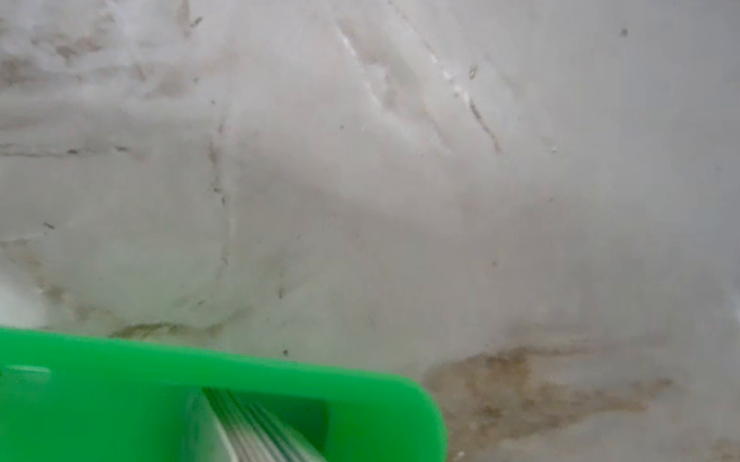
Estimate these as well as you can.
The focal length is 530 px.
depth from camera for pixel (225, 301)
A rough figure will do.

12 centimetres

Tell me the distance from the camera to pixel (565, 353). A rough figure will do.

13 centimetres

what depth is pixel (349, 150) at
A rough figure will do.

13 centimetres

What depth would a depth sensor at the camera report for pixel (502, 70)? A rough figure will do.

14 centimetres

What's the z-distance of pixel (119, 336) from the camera? A rough figure will do.

12 centimetres

I'd like the distance from the camera to pixel (301, 256). A rough figure will do.

13 centimetres

